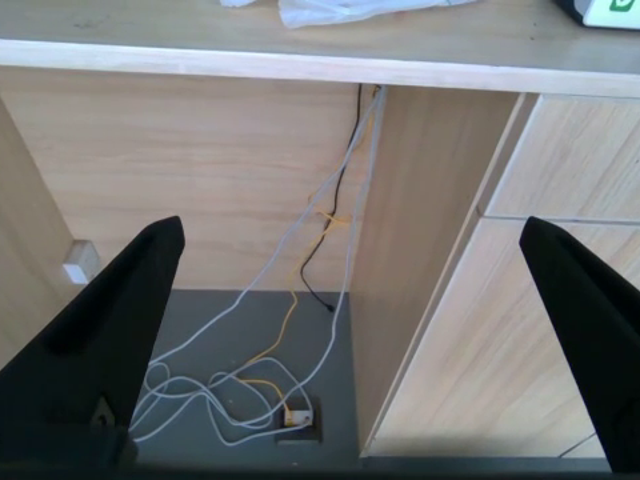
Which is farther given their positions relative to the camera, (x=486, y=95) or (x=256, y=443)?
(x=256, y=443)

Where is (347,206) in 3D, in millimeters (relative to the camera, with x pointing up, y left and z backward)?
(82, -69, -1094)

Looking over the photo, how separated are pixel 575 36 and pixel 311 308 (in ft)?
3.455

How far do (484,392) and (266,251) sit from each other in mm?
692

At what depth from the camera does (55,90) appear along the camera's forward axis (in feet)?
2.895

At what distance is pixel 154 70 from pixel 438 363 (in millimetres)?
526

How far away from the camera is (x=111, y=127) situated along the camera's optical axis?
3.095 feet

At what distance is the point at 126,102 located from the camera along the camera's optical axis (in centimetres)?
90.3

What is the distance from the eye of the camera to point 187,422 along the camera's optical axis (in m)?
1.102

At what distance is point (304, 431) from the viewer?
1.093 meters

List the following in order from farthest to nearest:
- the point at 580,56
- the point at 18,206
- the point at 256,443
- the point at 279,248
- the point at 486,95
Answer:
the point at 279,248 → the point at 256,443 → the point at 18,206 → the point at 486,95 → the point at 580,56

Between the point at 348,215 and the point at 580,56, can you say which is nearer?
the point at 580,56

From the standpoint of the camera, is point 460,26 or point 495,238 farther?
point 495,238

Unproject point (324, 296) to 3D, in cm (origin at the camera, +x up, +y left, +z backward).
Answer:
(-17.2, -1.6, -132.9)

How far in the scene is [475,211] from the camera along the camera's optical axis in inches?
16.69

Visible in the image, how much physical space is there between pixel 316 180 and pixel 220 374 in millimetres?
575

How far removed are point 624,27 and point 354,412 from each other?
1.000 metres

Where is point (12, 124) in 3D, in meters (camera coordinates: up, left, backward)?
(0.240, 0.639, -0.930)

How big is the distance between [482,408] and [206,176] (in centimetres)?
75.3

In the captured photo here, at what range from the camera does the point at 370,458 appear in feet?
3.196

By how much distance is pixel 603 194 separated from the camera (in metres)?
0.386

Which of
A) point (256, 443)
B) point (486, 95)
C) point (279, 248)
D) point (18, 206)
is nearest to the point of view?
point (486, 95)

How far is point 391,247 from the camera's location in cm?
78.5
